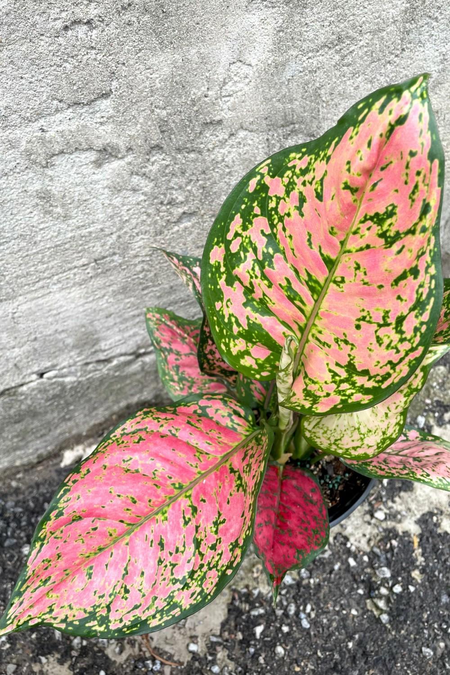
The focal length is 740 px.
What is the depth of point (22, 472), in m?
0.787
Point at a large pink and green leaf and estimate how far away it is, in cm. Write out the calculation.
Pixel: (334, 256)
Edges: (282, 405), (401, 83)
Span in the image = √((401 − 282)² + (405 − 83)²) = 343 px
True span ≈ 18.3 cm
Depth = focal length × true span ÷ span in the image = 740 × 18.3 ÷ 343 = 39.5 cm
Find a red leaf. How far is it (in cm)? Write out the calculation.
Pixel: (289, 521)
Edges: (274, 598), (294, 467)
Span in the image = √((294 − 274)² + (598 − 467)²) = 133 px
True span ≈ 9.7 cm
Depth = focal length × true span ÷ span in the image = 740 × 9.7 ÷ 133 = 54.0 cm
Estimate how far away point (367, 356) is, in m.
0.406
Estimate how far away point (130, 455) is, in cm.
46.9
